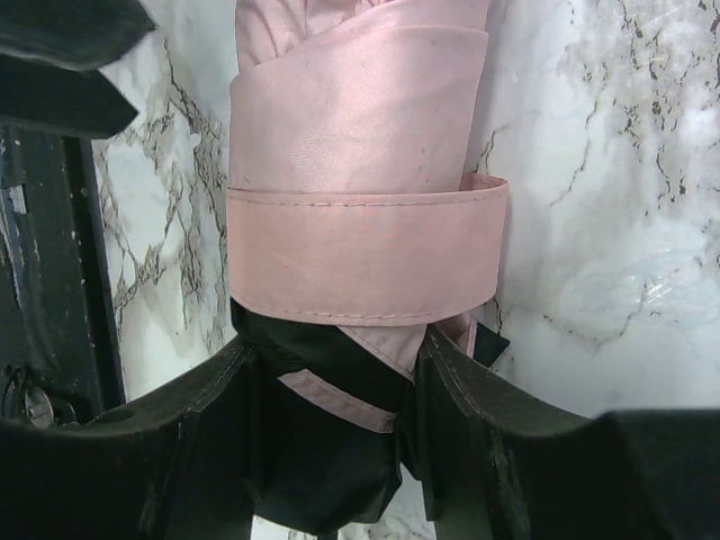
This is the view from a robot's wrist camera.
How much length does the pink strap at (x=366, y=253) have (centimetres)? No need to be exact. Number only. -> 7
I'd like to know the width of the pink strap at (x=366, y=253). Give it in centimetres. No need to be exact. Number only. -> 3
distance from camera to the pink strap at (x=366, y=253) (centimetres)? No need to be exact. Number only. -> 10
